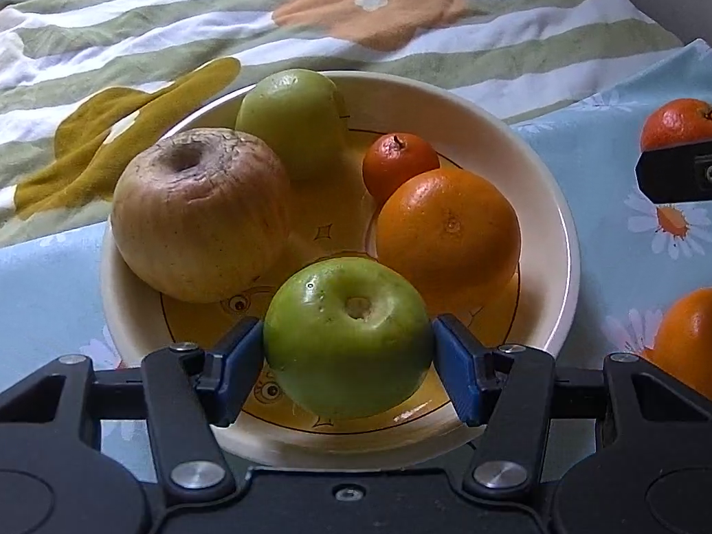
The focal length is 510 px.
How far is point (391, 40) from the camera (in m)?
0.67
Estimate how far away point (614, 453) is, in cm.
6.2
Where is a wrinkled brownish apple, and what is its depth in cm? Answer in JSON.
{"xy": [201, 212], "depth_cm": 17.3}
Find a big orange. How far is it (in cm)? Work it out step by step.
Position in the image: (448, 233)
Edge pixels: (400, 186), (499, 287)
Size in the image = √((499 − 400)² + (287 − 186)²) = 141 px
Physical size ≈ 5.6 cm
Distance = focal length × physical size ÷ size in the image = 510 × 5.6 ÷ 141 = 20.3 cm
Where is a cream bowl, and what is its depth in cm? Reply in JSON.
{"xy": [553, 216], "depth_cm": 21.5}
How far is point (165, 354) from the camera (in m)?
0.10
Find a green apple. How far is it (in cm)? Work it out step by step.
Position in the image: (348, 339)
Edge pixels: (269, 369), (425, 307)
Size in the image = √((425 − 269)² + (369 − 307)²) = 168 px
Physical size ≈ 4.7 cm
Distance = focal length × physical size ÷ size in the image = 510 × 4.7 ÷ 168 = 14.3 cm
